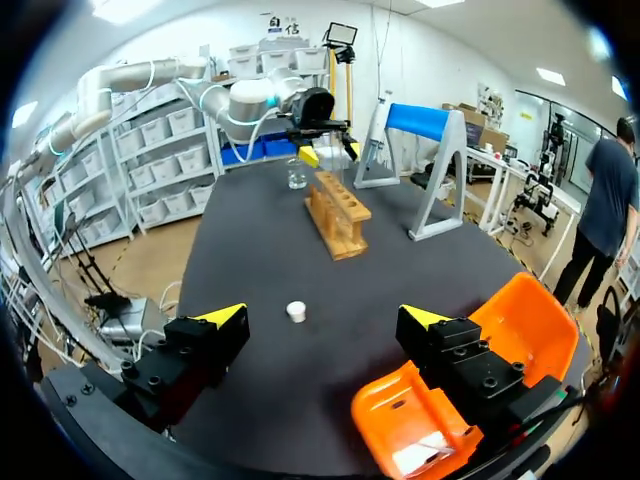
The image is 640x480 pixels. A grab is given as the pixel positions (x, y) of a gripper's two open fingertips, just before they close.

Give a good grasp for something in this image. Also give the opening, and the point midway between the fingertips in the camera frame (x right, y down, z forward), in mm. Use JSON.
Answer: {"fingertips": [[283, 318], [313, 312]], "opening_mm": 44, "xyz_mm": [-36, 116, 282]}

